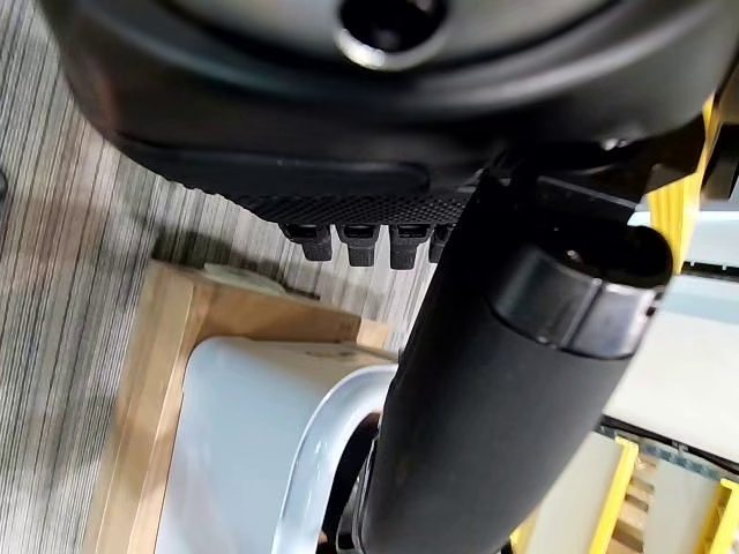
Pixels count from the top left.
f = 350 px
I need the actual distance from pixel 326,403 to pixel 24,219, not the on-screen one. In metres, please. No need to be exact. 0.49
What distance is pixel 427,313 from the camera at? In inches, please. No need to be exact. 3
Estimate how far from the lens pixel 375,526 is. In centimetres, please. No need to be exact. 8
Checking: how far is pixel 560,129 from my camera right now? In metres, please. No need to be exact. 0.05
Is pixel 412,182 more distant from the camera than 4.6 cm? yep
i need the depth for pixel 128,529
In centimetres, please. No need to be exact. 46
